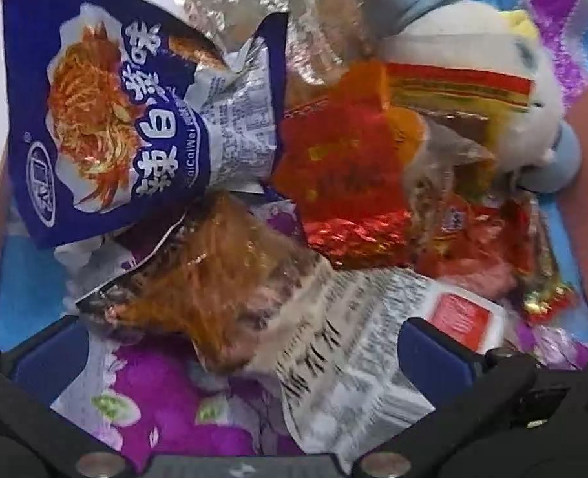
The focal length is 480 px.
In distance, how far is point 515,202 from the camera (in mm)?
283

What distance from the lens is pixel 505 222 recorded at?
0.285 m

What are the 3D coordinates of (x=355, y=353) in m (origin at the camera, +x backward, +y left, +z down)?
(-0.186, -0.024, 0.045)

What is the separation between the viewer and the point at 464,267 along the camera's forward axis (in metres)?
0.266

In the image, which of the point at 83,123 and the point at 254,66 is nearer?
the point at 83,123

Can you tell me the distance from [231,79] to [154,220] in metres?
0.081

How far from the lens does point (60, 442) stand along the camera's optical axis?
6.3 cm

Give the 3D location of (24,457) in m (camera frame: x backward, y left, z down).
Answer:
(-0.056, 0.037, 0.032)

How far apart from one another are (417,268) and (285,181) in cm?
8.9

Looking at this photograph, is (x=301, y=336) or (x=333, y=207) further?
(x=333, y=207)

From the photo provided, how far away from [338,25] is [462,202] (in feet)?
0.442

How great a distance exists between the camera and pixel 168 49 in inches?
8.41

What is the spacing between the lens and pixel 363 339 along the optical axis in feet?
0.623

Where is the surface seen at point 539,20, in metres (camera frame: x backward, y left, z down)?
(-0.523, -0.326, -0.274)

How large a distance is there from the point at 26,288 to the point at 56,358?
12.1 cm

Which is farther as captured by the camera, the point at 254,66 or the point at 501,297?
the point at 501,297

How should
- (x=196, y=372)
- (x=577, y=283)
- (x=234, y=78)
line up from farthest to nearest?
(x=577, y=283) > (x=234, y=78) > (x=196, y=372)

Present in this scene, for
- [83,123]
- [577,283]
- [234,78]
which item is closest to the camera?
[83,123]

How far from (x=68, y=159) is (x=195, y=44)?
0.088 meters

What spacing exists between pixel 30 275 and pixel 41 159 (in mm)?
78

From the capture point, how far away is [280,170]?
0.831 ft

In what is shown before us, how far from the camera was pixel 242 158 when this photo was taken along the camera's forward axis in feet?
0.795

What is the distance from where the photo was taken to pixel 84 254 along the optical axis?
20.5 centimetres
